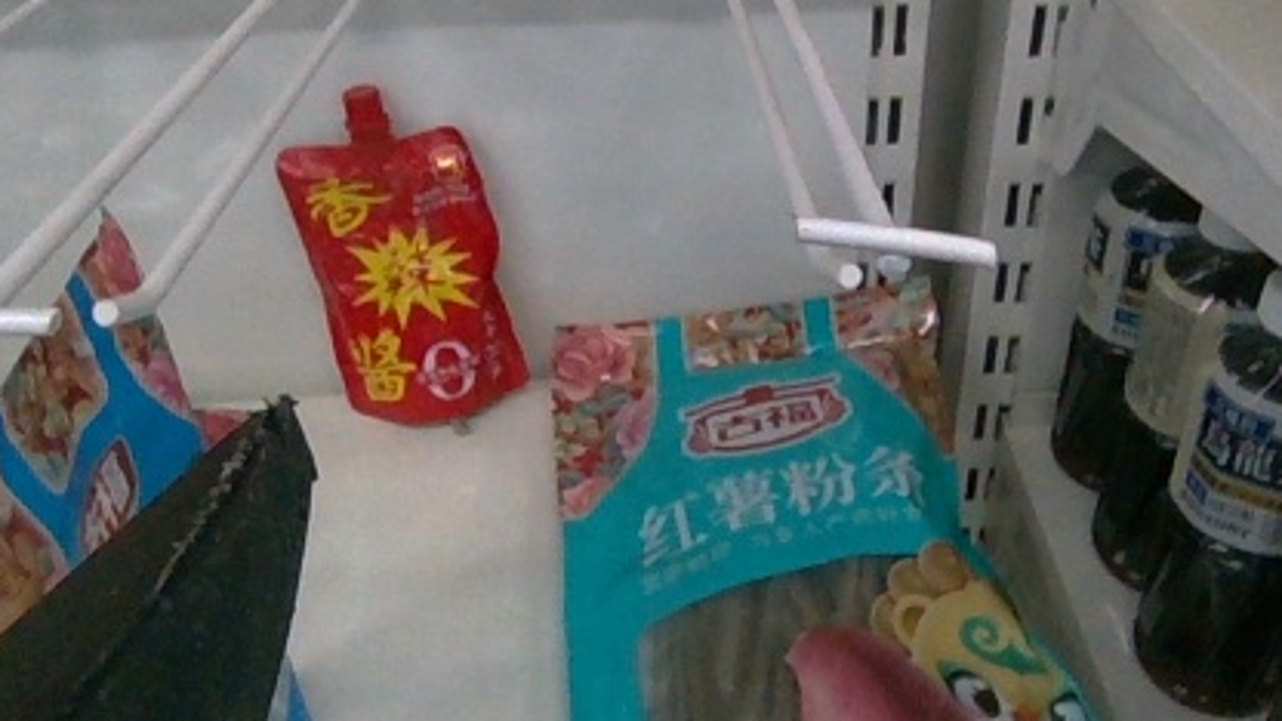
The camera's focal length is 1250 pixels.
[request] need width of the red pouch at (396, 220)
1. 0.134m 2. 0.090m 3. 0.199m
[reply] 2.
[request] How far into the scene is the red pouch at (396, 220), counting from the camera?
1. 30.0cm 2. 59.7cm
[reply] 2.
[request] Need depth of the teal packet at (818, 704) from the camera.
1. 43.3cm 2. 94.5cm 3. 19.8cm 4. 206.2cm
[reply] 1.
